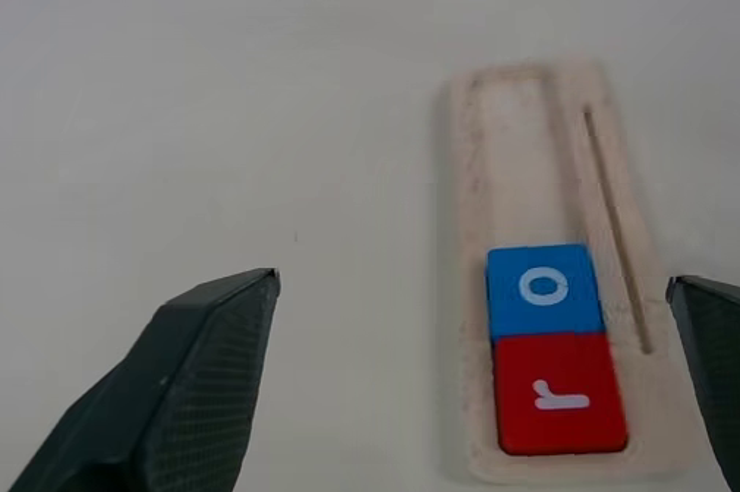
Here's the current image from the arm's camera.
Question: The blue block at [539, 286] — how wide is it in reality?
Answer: About 31 mm across.

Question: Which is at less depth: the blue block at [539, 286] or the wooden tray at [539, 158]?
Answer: Looks like the blue block.

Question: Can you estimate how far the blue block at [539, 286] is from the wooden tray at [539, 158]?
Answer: Roughly 57 mm in a straight line.

